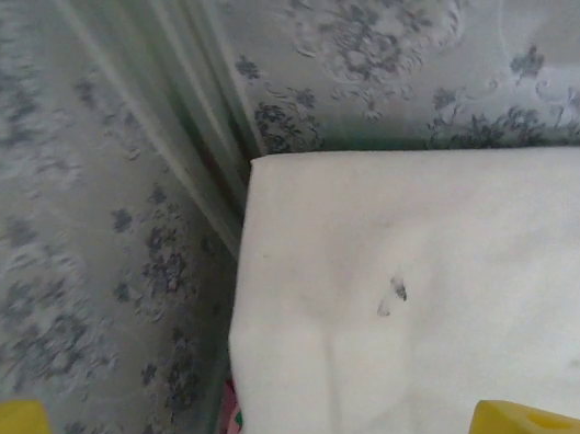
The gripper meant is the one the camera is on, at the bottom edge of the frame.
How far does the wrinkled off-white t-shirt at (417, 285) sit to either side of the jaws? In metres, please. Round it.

0.07 m to the right

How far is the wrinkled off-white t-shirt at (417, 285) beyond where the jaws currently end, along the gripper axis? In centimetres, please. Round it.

9 cm

